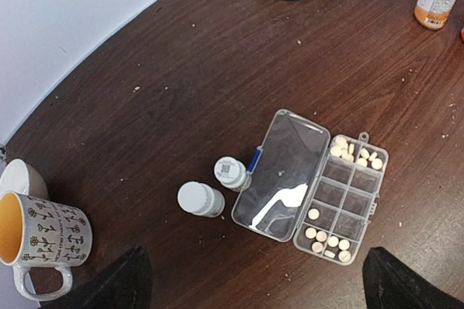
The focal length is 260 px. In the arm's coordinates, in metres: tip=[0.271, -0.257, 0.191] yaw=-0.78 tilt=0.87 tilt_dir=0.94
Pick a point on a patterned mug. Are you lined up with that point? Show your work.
Patterned mug: pixel (39, 235)
Going straight down, the gripper lands at: (287, 252)
Offset right in the image ≈ -0.255 m
Offset up in the image ≈ -0.011 m, after correcting for the viewing angle (in raw pixels, the point is above the landing spot)
Image right, in the arm's axes = (cos(yaw), sin(yaw)) = (cos(-0.78), sin(-0.78)) = (0.711, -0.703)
Image up, in the arm's axes = (-sin(yaw), cos(yaw)) = (0.703, 0.711)
Move = offset right * image right + offset up * image up = -0.255 * (0.711, -0.703) + (-0.011) * (0.703, 0.711) = (-0.189, 0.171) m
Goal = tip + move = (0.271, -0.257) + (-0.189, 0.171) = (0.082, -0.086) m
Distance to move = sqrt((-0.189)^2 + 0.171^2) = 0.255 m
Lined up (within 0.02 m)? 0.255 >= 0.02, so no
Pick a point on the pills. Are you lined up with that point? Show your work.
Pills: pixel (363, 154)
Going straight down, the gripper lands at: (287, 252)
Offset right in the image ≈ 0.088 m
Offset up in the image ≈ 0.101 m
Image right, in the arm's axes = (cos(yaw), sin(yaw)) = (cos(-0.78), sin(-0.78)) = (0.711, -0.703)
Image up, in the arm's axes = (-sin(yaw), cos(yaw)) = (0.703, 0.711)
Move = offset right * image right + offset up * image up = 0.088 * (0.711, -0.703) + 0.101 * (0.703, 0.711) = (0.134, 0.010) m
Goal = tip + move = (0.271, -0.257) + (0.134, 0.010) = (0.405, -0.247) m
Distance to move = sqrt(0.134^2 + 0.010^2) = 0.134 m
Lined up (within 0.02 m)? 0.134 >= 0.02, so no
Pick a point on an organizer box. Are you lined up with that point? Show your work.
Organizer box: pixel (342, 200)
Going straight down, the gripper lands at: (287, 252)
Offset right in the image ≈ 0.059 m
Offset up in the image ≈ 0.051 m
Image right, in the arm's axes = (cos(yaw), sin(yaw)) = (cos(-0.78), sin(-0.78)) = (0.711, -0.703)
Image up, in the arm's axes = (-sin(yaw), cos(yaw)) = (0.703, 0.711)
Move = offset right * image right + offset up * image up = 0.059 * (0.711, -0.703) + 0.051 * (0.703, 0.711) = (0.078, -0.005) m
Goal = tip + move = (0.271, -0.257) + (0.078, -0.005) = (0.349, -0.262) m
Distance to move = sqrt(0.078^2 + (-0.005)^2) = 0.078 m
Lined up (within 0.02 m)? 0.078 >= 0.02, so no
